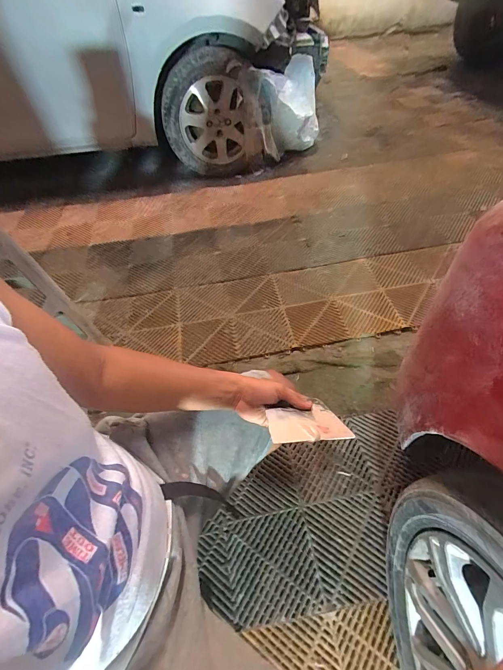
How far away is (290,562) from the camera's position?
716 mm

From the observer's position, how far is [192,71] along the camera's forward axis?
1.517 metres

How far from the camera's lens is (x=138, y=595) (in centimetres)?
37.7

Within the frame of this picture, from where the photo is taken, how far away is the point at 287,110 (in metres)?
1.684

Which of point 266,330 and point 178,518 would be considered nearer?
point 178,518

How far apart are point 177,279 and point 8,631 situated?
122.0 centimetres

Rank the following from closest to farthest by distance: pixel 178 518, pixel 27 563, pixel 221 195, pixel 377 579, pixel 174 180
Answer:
pixel 27 563 → pixel 178 518 → pixel 377 579 → pixel 221 195 → pixel 174 180

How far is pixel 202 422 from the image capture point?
1.842 feet

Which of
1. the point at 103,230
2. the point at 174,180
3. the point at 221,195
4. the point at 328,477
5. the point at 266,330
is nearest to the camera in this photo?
the point at 328,477

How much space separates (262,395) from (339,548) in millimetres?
460

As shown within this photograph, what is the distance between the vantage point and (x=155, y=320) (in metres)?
1.223

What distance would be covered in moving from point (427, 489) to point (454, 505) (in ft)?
0.238

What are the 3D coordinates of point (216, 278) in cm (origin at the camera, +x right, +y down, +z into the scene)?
(-14.8, -23.8, 133.7)

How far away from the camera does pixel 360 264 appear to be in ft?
4.443

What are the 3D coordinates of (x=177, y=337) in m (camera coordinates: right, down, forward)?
(-0.269, 0.010, 1.158)

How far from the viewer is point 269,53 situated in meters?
1.530

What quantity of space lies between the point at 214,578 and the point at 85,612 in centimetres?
55.1

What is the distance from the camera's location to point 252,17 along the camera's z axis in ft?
4.367

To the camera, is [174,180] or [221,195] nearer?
[221,195]

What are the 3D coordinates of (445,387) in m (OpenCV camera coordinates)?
(0.266, 0.072, 0.438)

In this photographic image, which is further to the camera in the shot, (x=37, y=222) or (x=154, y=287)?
(x=37, y=222)

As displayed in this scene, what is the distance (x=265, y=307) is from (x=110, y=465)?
2.970 feet

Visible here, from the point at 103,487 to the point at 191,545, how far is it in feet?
0.702
